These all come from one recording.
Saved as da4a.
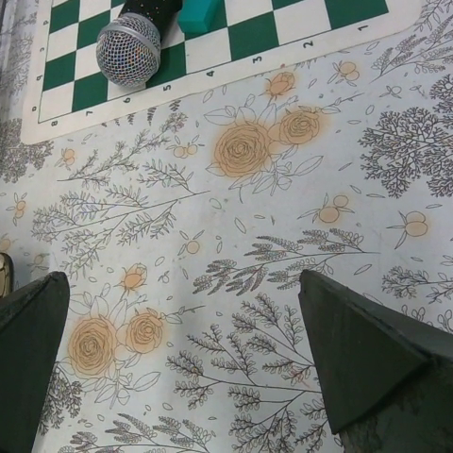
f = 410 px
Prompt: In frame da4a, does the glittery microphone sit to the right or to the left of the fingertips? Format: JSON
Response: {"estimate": "left"}

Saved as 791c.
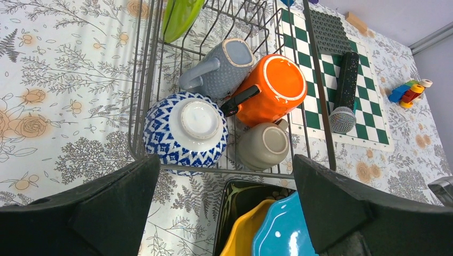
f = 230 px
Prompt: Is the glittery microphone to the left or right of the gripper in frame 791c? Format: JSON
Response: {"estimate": "right"}

